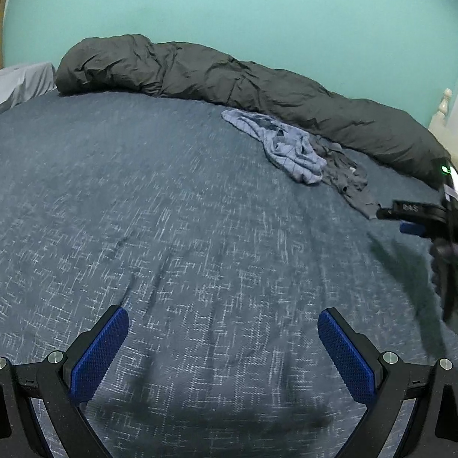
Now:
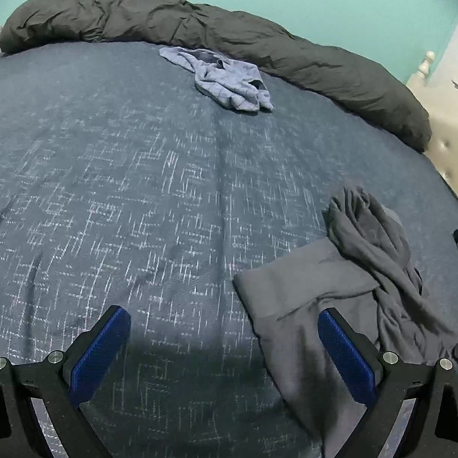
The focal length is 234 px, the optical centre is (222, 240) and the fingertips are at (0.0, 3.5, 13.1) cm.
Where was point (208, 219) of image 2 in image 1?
[315, 282]
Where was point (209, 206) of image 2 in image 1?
[313, 273]
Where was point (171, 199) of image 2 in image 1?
[290, 268]
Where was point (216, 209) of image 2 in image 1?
[317, 274]
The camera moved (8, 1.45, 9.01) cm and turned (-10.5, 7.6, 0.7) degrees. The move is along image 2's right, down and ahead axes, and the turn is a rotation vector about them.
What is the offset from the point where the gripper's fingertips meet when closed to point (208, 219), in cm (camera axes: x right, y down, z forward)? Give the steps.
Match in image 1: (315, 282)
Lens distortion: too large to triangulate
Depth by eye ≈ 17.1 cm
Right of the camera = (x - centre x) * depth / focal length = (208 - 222) * 17.1 / 234 = -1.0 cm
Down from the camera = (y - centre y) * depth / focal length = (219 - 240) * 17.1 / 234 = -1.5 cm
Offset = (right, down, depth) - fingertips = (-1.0, -1.5, 17.1) - (0.0, 3.5, 13.1) = (-1.0, -5.0, 4.0) cm
If I closed now, would that point be between the fingertips? no
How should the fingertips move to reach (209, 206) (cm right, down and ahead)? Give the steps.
Match in image 1: (313, 273)
Lens distortion: too large to triangulate
Depth by eye ≈ 17.9 cm
Right of the camera = (x - centre x) * depth / focal length = (209 - 222) * 17.9 / 234 = -1.0 cm
Down from the camera = (y - centre y) * depth / focal length = (206 - 240) * 17.9 / 234 = -2.6 cm
Offset = (right, down, depth) - fingertips = (-1.0, -2.6, 17.9) - (0.0, 3.5, 13.1) = (-1.0, -6.1, 4.8) cm
If I closed now, would that point be between the fingertips? no
